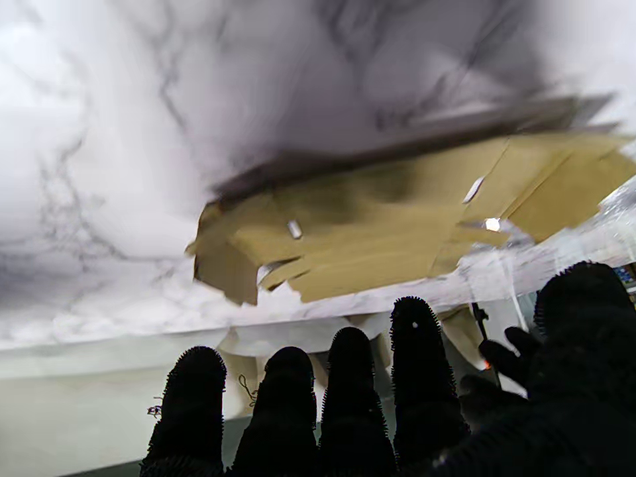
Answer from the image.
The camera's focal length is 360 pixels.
The estimated depth of the spot at [408, 316] from the camera is 126 millimetres.
The estimated depth of the spot at [380, 227] from the camera is 230 millimetres.
The estimated depth of the spot at [216, 311] from the camera is 386 millimetres.
The estimated depth of the spot at [580, 173] from the camera is 174 millimetres.
The estimated depth of the spot at [544, 118] from the camera is 148 millimetres.
